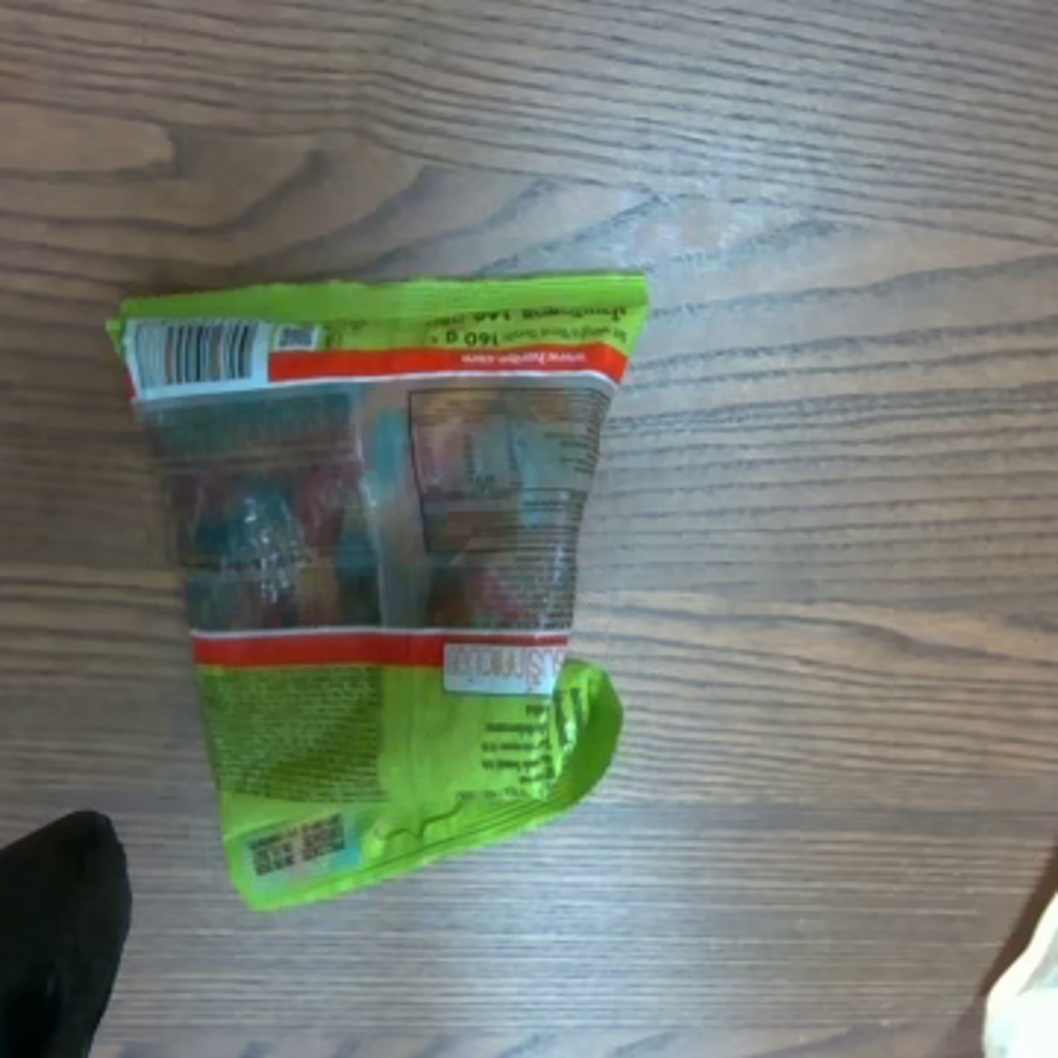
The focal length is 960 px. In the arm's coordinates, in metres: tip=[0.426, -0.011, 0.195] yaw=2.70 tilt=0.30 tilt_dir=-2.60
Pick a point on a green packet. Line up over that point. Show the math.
Green packet: pixel (371, 415)
Where the gripper would land: (510, 544)
Offset right in the picture ~ -0.034 m
Offset up in the picture ~ 0.030 m
Picture right, in the arm's axes = (cos(yaw), sin(yaw)) = (cos(2.70), sin(2.70)) = (-0.904, 0.427)
Picture up, in the arm's axes = (-sin(yaw), cos(yaw)) = (-0.427, -0.904)
Move = offset right * picture right + offset up * picture up = -0.034 * (-0.904, 0.427) + 0.030 * (-0.427, -0.904) = (0.018, -0.042) m
Goal = tip + move = (0.426, -0.011) + (0.018, -0.042) = (0.444, -0.053) m
Distance to move = sqrt(0.018**2 + (-0.042)**2) = 0.046 m
Lined up already (within 0.02 m)? 0.046 >= 0.02, so no
